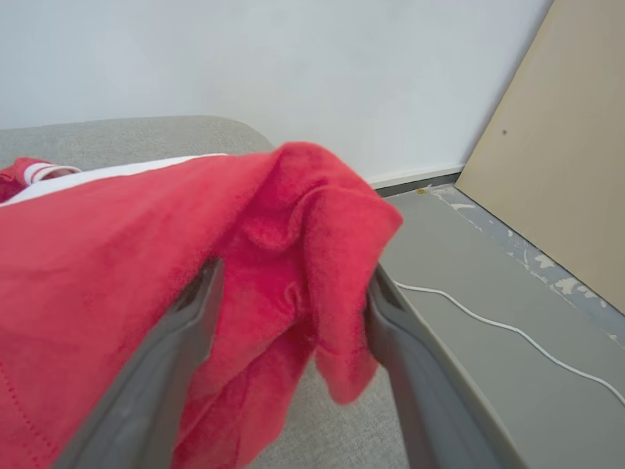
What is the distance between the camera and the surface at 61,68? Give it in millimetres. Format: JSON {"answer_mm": 441}
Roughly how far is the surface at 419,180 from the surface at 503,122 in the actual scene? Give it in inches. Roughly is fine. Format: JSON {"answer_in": 10}
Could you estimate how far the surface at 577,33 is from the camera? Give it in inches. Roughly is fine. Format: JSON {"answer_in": 29}
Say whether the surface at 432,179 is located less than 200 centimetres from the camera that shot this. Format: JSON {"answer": true}
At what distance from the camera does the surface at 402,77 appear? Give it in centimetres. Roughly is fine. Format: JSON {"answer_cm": 73}
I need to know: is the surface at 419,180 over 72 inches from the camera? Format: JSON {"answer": false}
